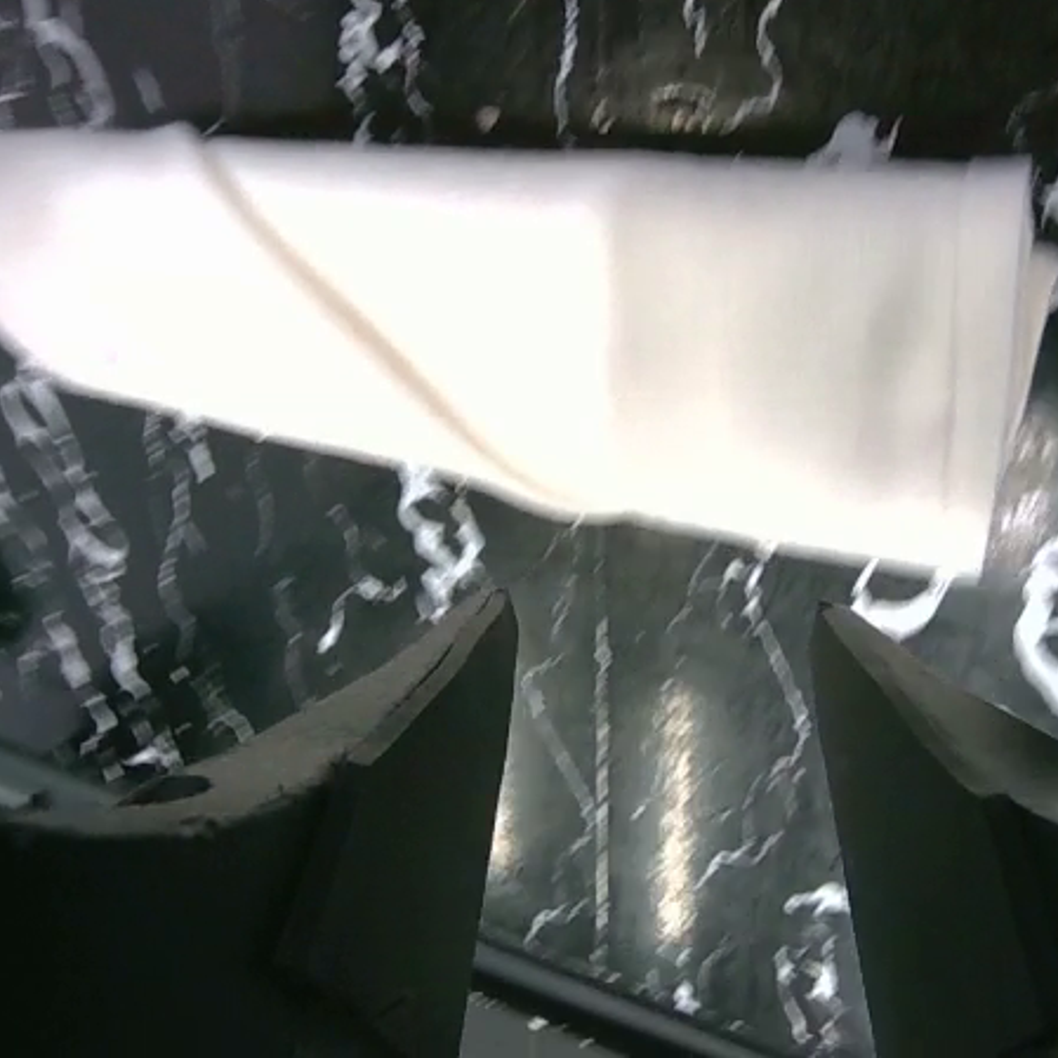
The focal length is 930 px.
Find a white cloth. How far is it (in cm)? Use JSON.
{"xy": [752, 349], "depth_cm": 18.5}
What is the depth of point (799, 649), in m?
0.238
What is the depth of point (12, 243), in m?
0.217
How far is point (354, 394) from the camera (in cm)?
21.3
